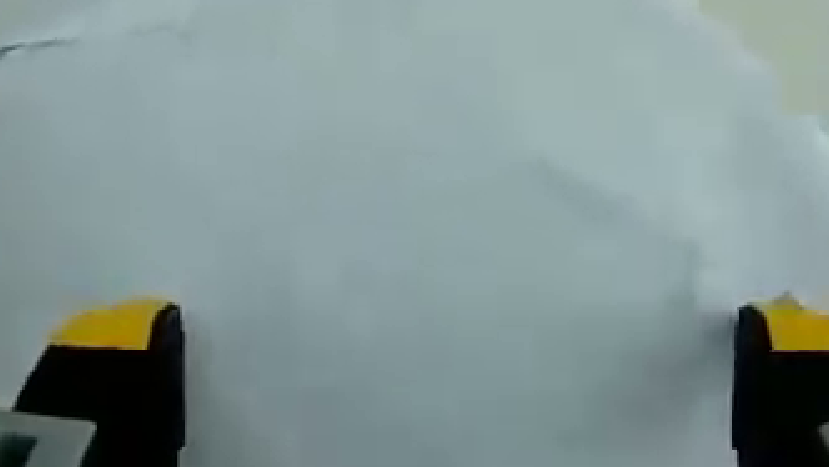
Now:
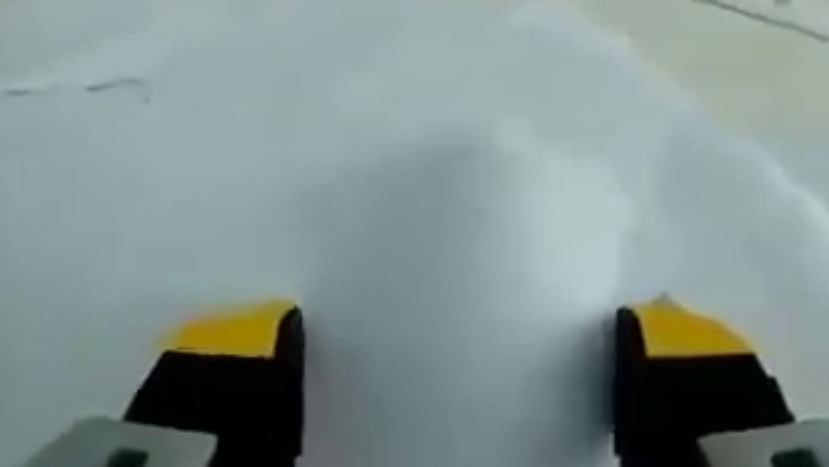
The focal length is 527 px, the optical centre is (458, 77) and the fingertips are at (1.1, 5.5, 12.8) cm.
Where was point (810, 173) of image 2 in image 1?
out of view
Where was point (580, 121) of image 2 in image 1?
[641, 85]
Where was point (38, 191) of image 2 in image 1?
[66, 152]
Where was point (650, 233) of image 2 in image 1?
[711, 215]
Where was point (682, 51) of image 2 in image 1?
[744, 15]
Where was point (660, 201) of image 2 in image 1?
[724, 177]
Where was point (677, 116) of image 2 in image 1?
[742, 86]
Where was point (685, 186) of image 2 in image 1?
[748, 163]
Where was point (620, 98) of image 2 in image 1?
[682, 63]
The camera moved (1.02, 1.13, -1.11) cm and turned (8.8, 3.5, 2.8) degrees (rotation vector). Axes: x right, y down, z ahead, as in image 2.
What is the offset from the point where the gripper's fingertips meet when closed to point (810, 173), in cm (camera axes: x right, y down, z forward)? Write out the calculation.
In image 1: out of view, so can't triangulate
Depth: about 15.9 cm
Right of the camera: about 12.9 cm
Down from the camera: about 3.5 cm
From the fingertips = (right, down, depth) - fingertips = (12.9, 3.5, 15.9) - (1.1, 5.5, 12.8) = (11.8, -2.0, 3.1) cm
Between the fingers? no
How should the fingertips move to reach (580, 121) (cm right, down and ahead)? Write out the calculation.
In image 1: (641, 85)
Lens distortion: small
Without the rotation = (641, 85) rotated by (-8.8, -3.5, -2.8) degrees = (610, 158)
Parallax in y = 158 - 121 = 37 px
Pixels from centre = 158 - 77 = 81 px
Depth = (focal length * move down - pixels from centre * move ahead) / parallax = (527 * 1.13 - 81 * (-1.11)) / 37 = (595.51 - (-89.91)) / 37 = 685.42 / 37 = 18.5 cm
Right of the camera = (x - centre x) * depth / focal length = (580 - 458) * 18.5 / 527 = 4.3 cm
Down from the camera = (y - centre y) * depth / focal length = (121 - 77) * 18.5 / 527 = 1.5 cm
From the fingertips = (right, down, depth) - fingertips = (4.3, 1.5, 18.5) - (1.1, 5.5, 12.8) = (3.2, -4.0, 5.7) cm
Between the fingers? no
